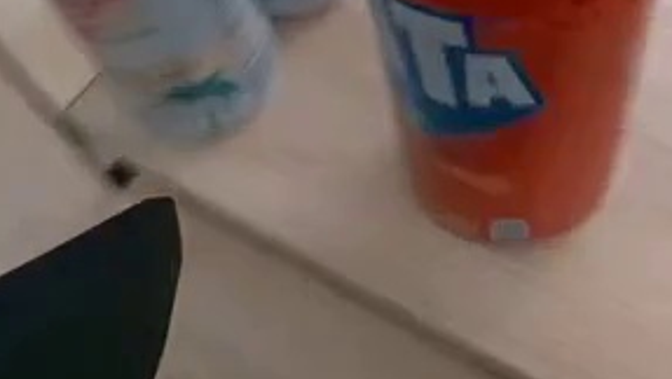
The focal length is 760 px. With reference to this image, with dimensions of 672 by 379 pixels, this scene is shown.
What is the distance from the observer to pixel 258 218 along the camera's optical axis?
0.819 ft

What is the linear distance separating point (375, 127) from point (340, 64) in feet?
0.100

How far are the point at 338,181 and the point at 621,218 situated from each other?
3.51 inches

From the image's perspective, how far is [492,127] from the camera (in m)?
0.167

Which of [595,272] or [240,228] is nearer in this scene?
[595,272]

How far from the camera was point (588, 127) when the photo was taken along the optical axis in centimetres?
17.2

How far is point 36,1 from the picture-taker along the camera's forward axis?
381 mm

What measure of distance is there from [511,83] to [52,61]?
26.9cm

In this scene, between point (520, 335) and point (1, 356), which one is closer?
point (1, 356)

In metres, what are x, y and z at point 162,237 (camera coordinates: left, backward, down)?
(0.022, -0.100, 0.006)

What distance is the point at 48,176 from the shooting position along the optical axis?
32.9 cm

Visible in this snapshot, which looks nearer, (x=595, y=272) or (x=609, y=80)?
(x=609, y=80)

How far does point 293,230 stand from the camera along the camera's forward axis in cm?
24.5

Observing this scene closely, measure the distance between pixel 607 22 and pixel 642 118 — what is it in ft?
0.361

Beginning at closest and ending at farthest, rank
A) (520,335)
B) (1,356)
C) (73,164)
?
(1,356) < (520,335) < (73,164)

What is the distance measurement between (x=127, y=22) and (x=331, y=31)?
0.294 ft

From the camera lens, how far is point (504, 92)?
0.155 m

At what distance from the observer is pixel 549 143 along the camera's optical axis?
172mm

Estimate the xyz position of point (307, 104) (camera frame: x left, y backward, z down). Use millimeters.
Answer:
(9, -265, -30)

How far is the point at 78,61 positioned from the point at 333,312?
175mm

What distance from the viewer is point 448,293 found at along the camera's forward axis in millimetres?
226

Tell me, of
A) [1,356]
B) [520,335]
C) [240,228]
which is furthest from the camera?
[240,228]

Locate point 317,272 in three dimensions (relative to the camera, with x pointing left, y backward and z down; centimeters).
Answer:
(0.5, -24.6, 2.6)
